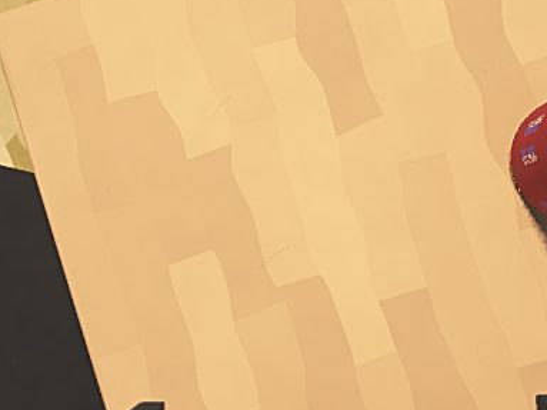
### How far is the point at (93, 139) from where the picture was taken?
35.4 centimeters

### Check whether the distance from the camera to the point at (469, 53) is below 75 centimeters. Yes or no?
yes

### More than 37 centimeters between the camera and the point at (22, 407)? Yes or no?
yes

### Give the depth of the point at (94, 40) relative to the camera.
35.8 centimeters

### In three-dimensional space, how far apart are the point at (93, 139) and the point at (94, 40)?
6.2 centimeters

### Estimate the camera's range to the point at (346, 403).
33.2 centimeters

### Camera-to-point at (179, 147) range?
35.0 centimeters

